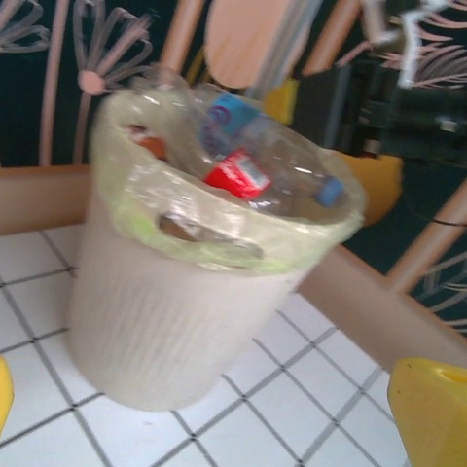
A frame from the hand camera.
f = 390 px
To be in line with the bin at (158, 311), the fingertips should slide three centimetres left.
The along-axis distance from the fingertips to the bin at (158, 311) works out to twenty centimetres.
